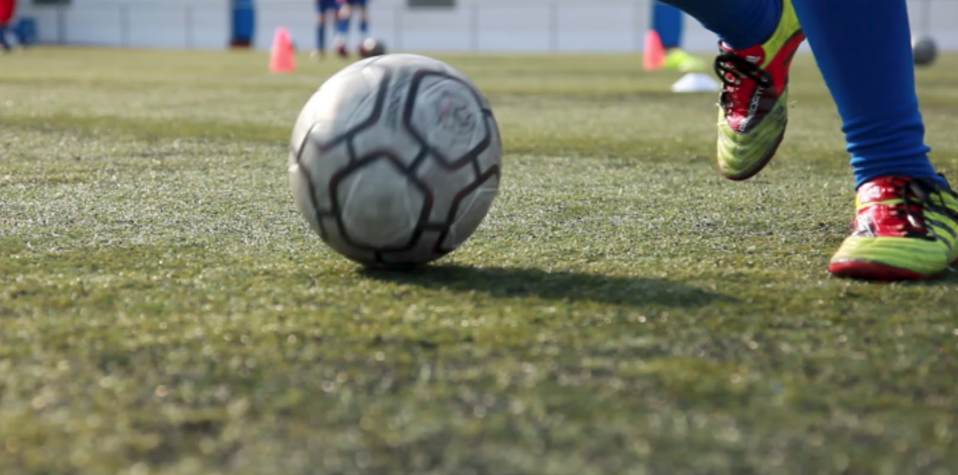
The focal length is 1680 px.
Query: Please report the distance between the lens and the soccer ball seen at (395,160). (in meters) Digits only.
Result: 1.686
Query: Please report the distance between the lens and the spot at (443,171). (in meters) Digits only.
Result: 1.705
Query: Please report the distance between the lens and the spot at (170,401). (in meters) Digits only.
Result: 1.335
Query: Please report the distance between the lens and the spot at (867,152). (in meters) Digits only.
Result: 1.864
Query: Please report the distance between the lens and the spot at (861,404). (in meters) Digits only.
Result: 1.342
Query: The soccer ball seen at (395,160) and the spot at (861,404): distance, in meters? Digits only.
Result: 0.560
